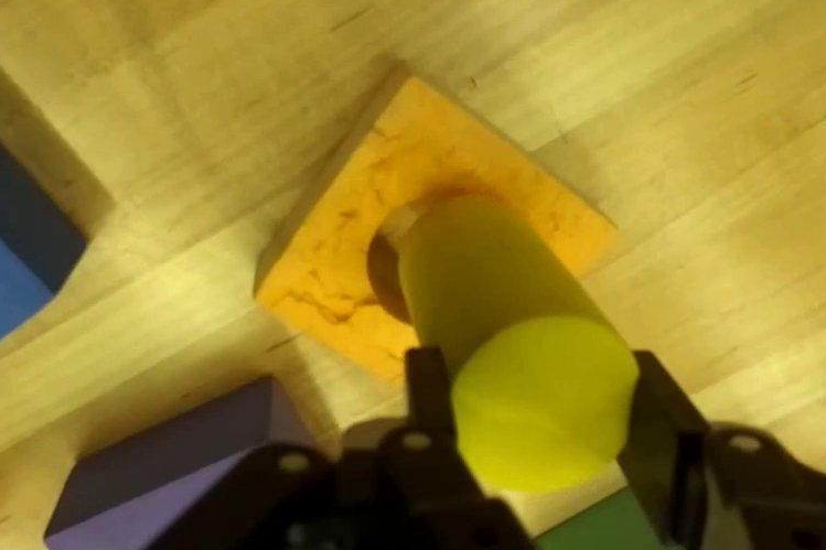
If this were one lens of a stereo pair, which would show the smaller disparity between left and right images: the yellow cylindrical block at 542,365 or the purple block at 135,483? the purple block
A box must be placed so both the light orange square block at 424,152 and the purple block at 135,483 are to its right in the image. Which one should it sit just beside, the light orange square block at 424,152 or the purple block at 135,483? the purple block
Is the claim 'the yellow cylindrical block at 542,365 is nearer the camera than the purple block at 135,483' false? no
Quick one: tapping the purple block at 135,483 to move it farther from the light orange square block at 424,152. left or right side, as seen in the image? right
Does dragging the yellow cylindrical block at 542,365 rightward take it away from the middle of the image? yes
